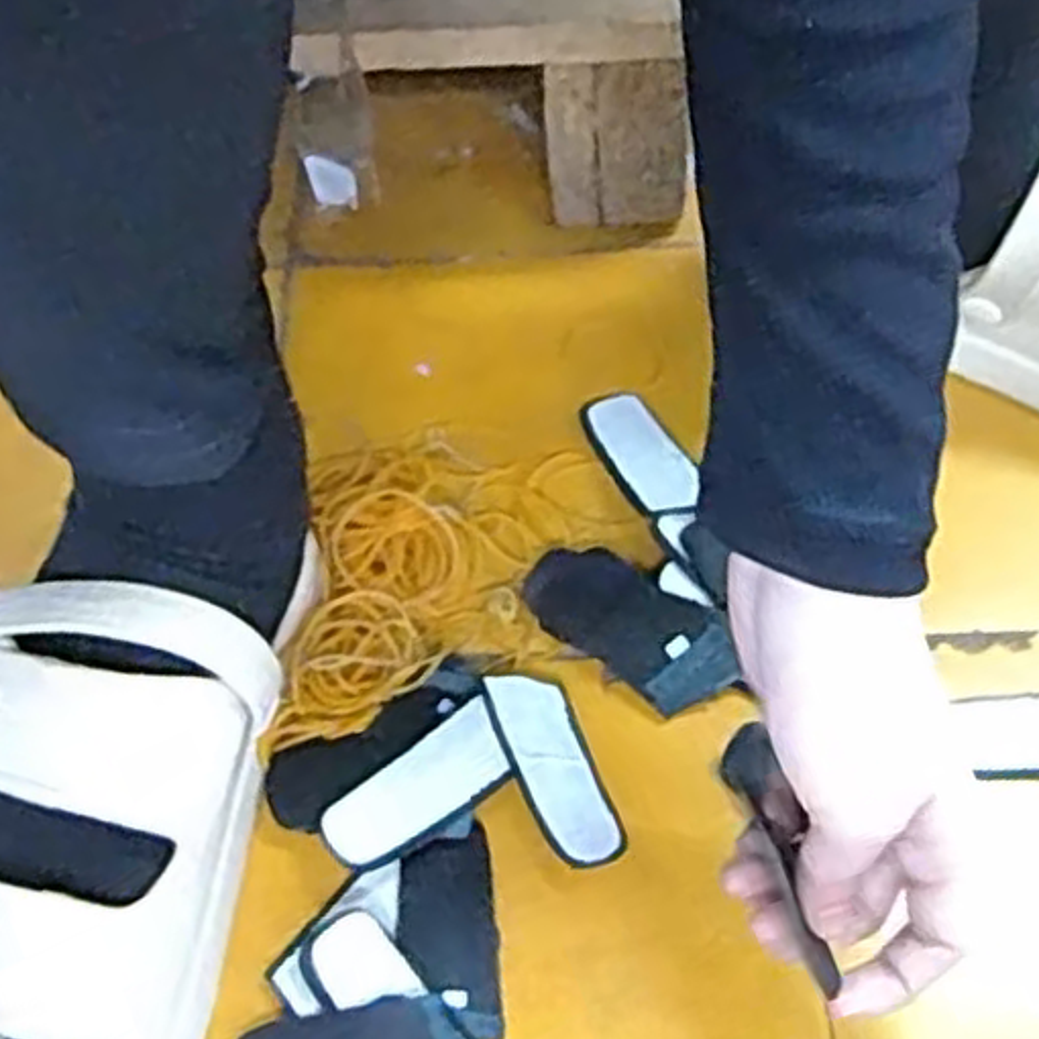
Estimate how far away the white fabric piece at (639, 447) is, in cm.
51.2
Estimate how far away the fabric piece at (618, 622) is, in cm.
47.1
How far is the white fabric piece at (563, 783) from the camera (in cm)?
44.7
